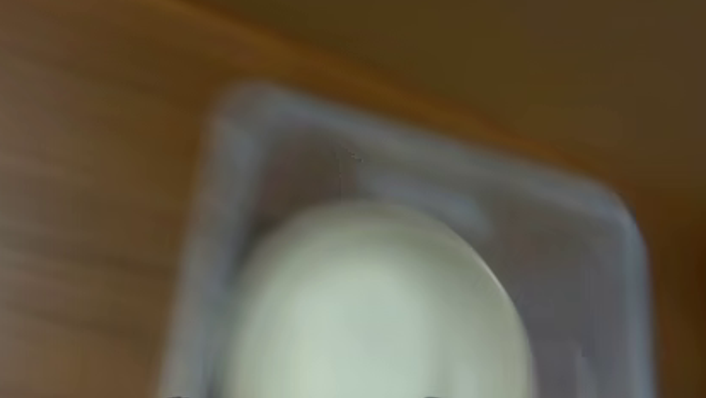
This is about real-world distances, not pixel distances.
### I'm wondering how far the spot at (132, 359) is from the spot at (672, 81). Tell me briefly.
Straight line: 46.0 cm.

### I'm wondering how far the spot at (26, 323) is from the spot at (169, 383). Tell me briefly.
Straight line: 10.0 cm.

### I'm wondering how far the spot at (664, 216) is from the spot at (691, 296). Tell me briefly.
Straight line: 8.4 cm.

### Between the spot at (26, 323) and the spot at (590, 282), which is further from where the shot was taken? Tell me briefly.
The spot at (590, 282), it's more distant.

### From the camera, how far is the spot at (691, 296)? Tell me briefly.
56.7 cm from the camera.

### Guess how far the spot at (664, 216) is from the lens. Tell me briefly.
Around 59.4 cm.

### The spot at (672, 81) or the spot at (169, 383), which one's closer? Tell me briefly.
Should be the spot at (169, 383).

